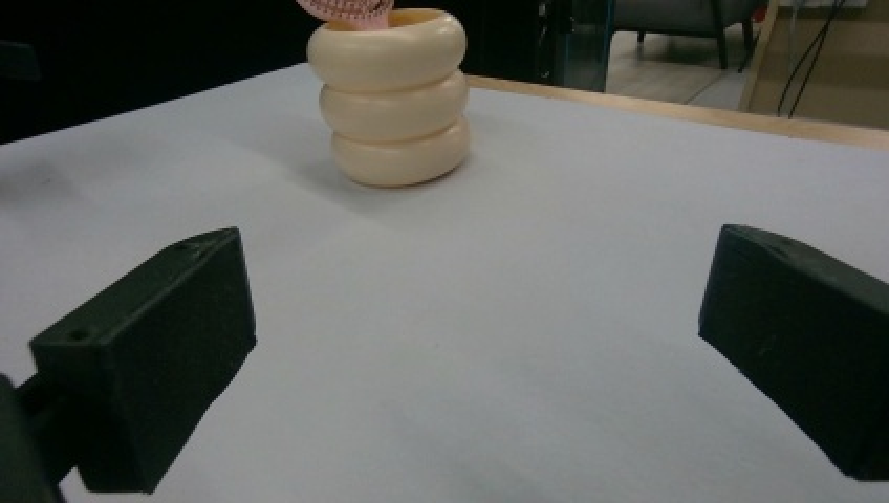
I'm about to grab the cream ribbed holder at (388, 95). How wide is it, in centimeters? around 9.6 centimeters
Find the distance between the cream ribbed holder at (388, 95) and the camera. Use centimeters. around 27.8 centimeters
